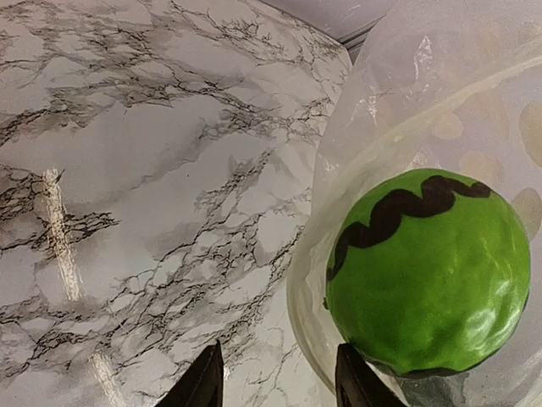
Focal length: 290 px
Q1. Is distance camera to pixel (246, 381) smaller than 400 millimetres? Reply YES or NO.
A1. YES

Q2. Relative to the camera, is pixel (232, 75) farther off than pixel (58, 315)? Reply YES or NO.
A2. YES

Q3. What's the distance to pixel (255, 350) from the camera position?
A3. approximately 259 millimetres

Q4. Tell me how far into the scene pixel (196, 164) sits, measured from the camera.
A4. approximately 256 millimetres

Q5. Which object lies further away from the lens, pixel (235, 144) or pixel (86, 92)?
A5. pixel (235, 144)

